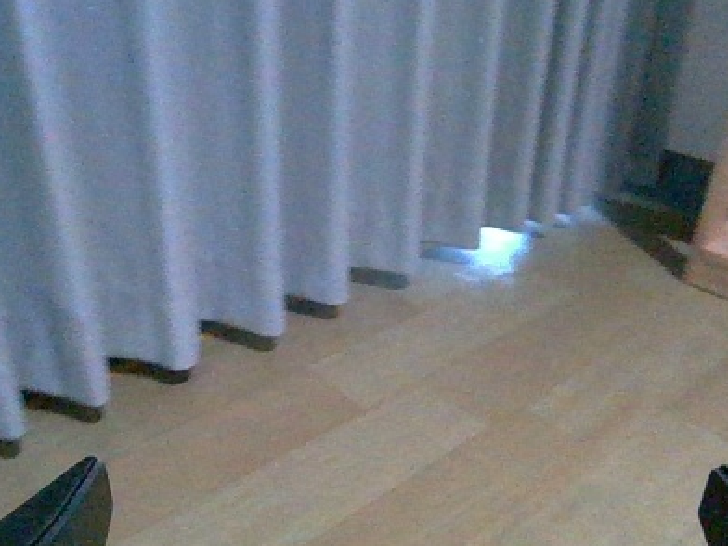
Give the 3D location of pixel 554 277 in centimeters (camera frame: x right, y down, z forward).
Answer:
(33.7, 1.0, 133.4)

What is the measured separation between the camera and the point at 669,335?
1.170 metres

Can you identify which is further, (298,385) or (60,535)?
(298,385)

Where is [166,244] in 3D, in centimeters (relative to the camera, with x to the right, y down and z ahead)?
(-23.6, -3.4, 87.9)

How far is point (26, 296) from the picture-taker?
2.702 feet

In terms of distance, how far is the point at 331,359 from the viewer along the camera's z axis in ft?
3.457

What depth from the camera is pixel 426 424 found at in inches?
36.64

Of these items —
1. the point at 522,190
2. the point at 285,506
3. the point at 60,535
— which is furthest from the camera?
the point at 522,190

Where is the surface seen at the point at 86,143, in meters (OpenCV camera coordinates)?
(-0.311, -0.144, 0.830)

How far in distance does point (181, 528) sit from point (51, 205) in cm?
36.6

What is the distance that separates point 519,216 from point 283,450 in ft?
2.469

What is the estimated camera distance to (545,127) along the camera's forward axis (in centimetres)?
141.3

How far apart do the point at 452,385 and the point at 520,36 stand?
619 millimetres

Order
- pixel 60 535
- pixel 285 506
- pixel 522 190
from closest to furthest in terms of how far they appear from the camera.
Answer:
pixel 60 535
pixel 285 506
pixel 522 190

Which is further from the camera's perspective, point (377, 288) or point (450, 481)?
point (377, 288)

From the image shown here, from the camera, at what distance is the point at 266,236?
98.3cm

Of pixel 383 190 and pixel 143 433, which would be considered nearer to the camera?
pixel 143 433

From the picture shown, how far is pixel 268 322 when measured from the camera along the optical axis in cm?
103.7

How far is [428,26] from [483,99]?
0.660 feet

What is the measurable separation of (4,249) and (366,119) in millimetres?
537

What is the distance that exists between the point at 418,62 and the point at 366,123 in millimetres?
112

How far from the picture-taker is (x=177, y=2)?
84.5 cm

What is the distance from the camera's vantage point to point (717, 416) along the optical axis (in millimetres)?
976
